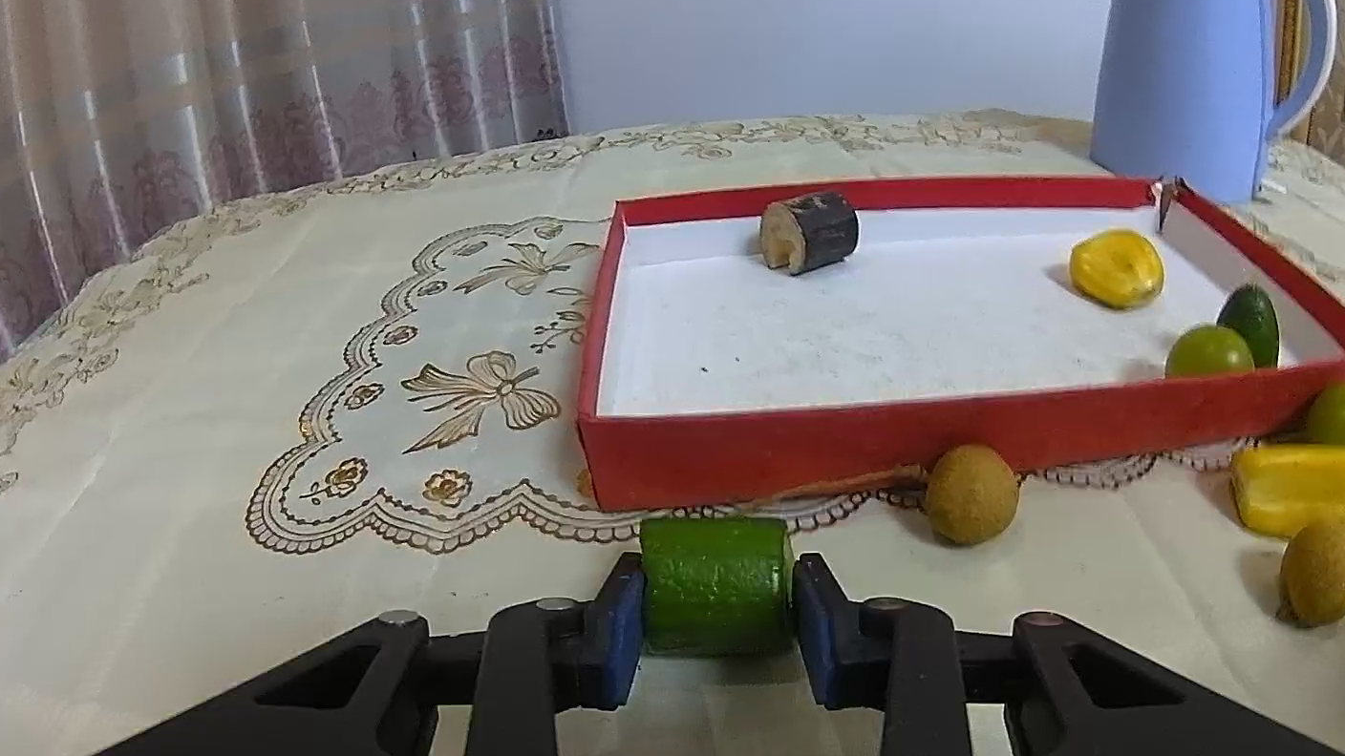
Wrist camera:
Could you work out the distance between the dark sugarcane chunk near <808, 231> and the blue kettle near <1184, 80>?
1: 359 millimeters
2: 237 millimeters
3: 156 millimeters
1: 359 millimeters
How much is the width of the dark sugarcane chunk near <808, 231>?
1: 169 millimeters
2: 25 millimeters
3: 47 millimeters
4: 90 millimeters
3: 47 millimeters
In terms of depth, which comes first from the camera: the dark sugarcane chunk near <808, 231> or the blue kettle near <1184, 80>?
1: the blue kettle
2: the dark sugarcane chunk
2: the dark sugarcane chunk
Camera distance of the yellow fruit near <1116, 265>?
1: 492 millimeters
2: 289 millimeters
2: 289 millimeters
